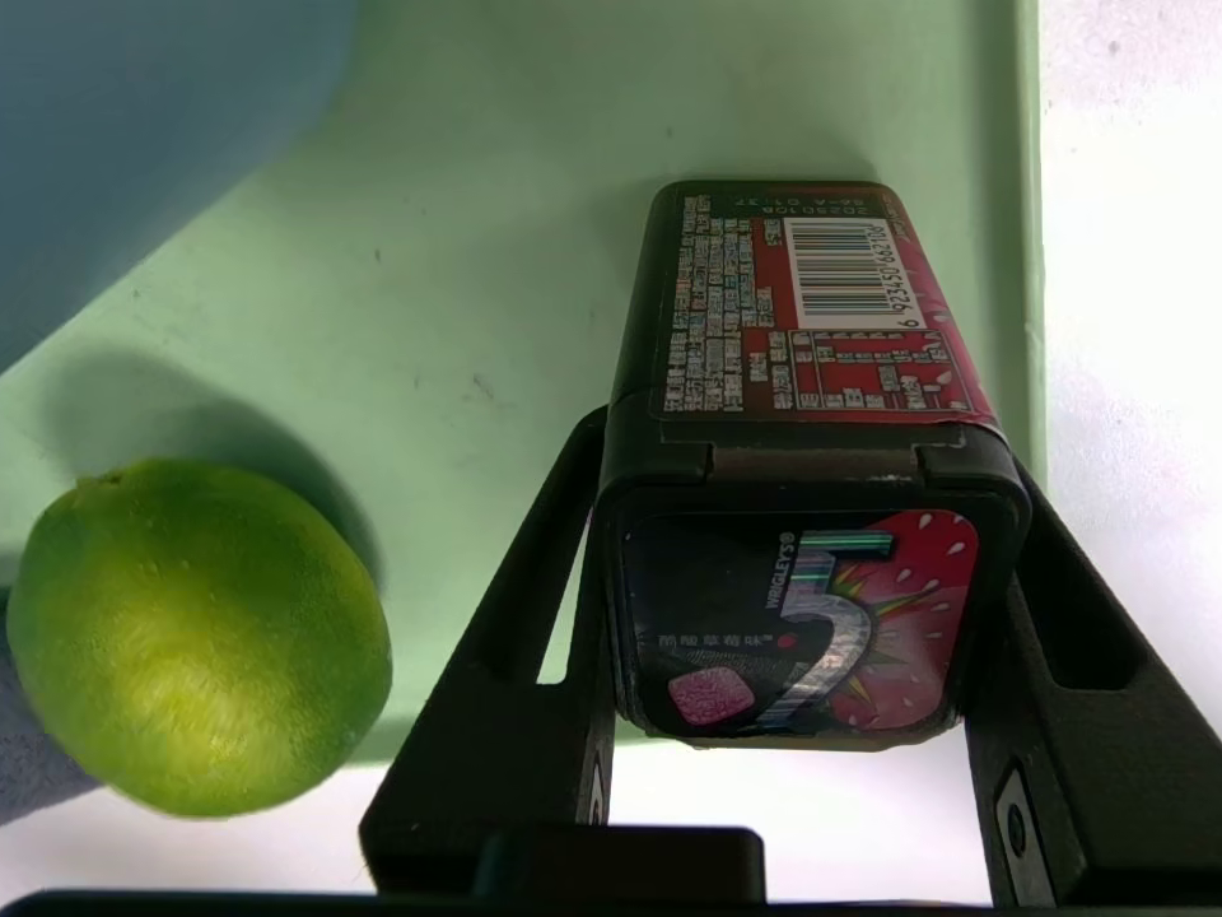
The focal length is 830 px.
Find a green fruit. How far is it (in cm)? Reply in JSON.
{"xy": [195, 619], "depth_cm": 15.1}
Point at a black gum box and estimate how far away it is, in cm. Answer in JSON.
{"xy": [812, 507], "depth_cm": 8.4}
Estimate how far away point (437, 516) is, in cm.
19.8
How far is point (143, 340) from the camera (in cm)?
17.4
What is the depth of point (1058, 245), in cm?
14.7
